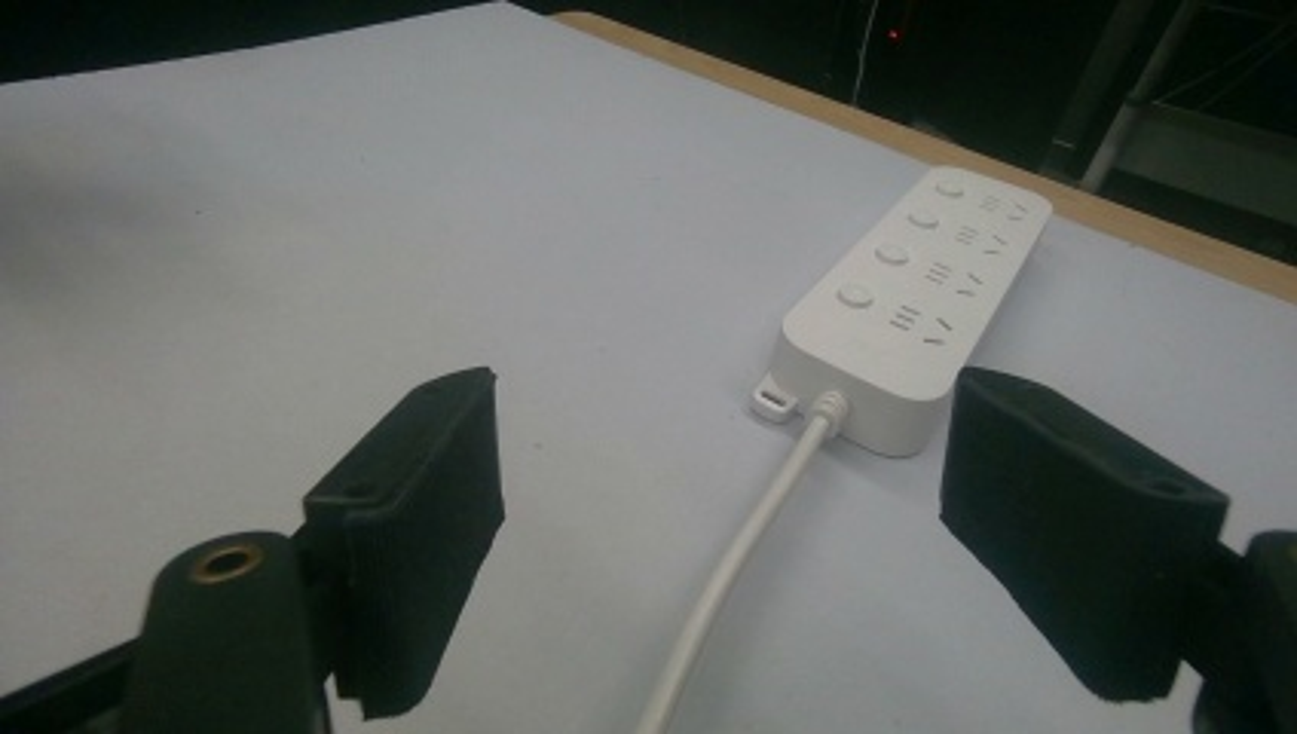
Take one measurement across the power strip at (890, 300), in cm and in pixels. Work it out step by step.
Actual size ≈ 6.4 cm
Edge pixels: (835, 270), (975, 346)
Size in the image = √((975 - 835)² + (346 - 270)²) = 159 px
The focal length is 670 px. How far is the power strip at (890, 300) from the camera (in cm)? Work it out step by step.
Distance from the camera = focal length · actual size / size in the image = 670 · 6.4 / 159 = 27.0 cm
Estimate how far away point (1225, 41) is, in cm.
136.5
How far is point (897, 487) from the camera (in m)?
0.24
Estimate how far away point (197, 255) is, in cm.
31.8
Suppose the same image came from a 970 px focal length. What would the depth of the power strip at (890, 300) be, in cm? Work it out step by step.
Distance from the camera = focal length · actual size / size in the image = 970 · 6.4 / 159 = 39.0 cm
